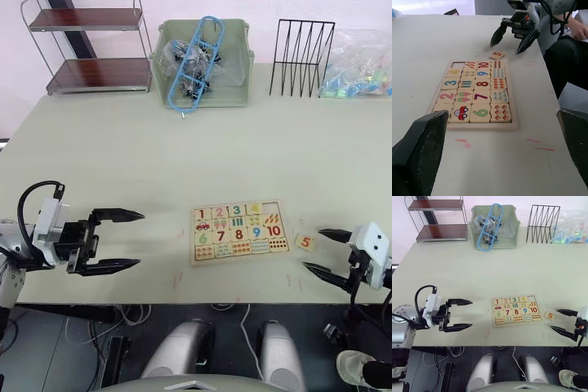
1. From the camera's point of view, is point (517, 173) or point (477, 109) farther away?
A: point (477, 109) B: point (517, 173)
A
2. Not the pixel distance, the real one: how far is point (495, 183) from point (517, 173)?
A: 2.5 centimetres B: 1.5 centimetres
A
3. I want to know how far point (495, 183) is from the camera.
A: 15.8 centimetres B: 7.5 centimetres C: 33.3 centimetres D: 3.6 centimetres
A
4. Let me know the depth of the person at (586, 33).
A: 92.8 centimetres B: 161.9 centimetres
A
5. Let me know the depth of point (518, 106).
A: 49.6 centimetres B: 24.8 centimetres
B
6. What is the depth value of point (486, 181)?
A: 16.0 centimetres B: 22.6 centimetres C: 11.3 centimetres D: 8.0 centimetres
A
7. Work out how far point (536, 95) is from the camera's viewpoint.
A: 18.6 centimetres B: 27.0 centimetres
B
